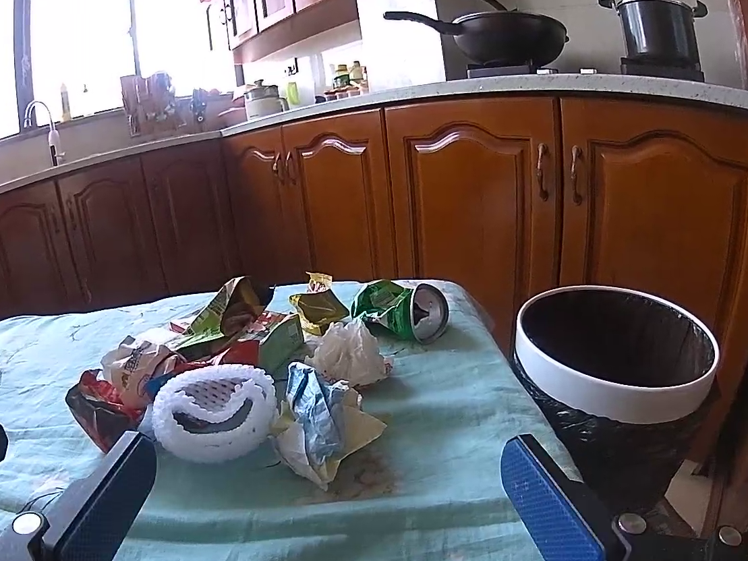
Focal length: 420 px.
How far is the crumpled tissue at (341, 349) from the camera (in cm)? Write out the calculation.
Actual span ≈ 5.2 cm
Opposite edges: (327, 330), (367, 385)
Span in pixels = √((367 - 327)² + (385 - 330)²) = 68 px
Depth = focal length · actual span / span in pixels = 420 · 5.2 / 68 = 32.1 cm
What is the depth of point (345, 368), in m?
0.308
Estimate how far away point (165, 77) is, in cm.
166.4
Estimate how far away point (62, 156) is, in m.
1.505
